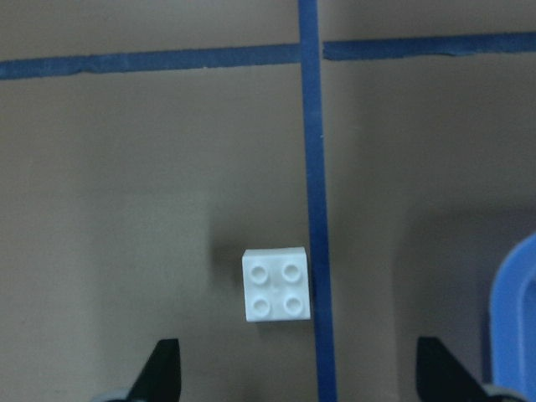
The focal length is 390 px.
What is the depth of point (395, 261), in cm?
18.0
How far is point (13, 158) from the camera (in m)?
0.181
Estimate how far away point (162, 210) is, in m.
0.181
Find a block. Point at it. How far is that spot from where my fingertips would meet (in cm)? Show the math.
Where the fingertips would meet: at (300, 341), depth ~ 16.0 cm
Block: at (276, 276), depth ~ 16.7 cm
Forward = object depth - fingertip depth = 16.7 - 16.0 = 0.7 cm
Right of the fingertips ~ -1.0 cm
Down from the fingertips ~ -2.6 cm
Straight-line distance = sqrt(forward**2 + right**2 + down**2) = sqrt(0.7**2 + (-1.0)**2 + (-2.6)**2) = 2.9 cm
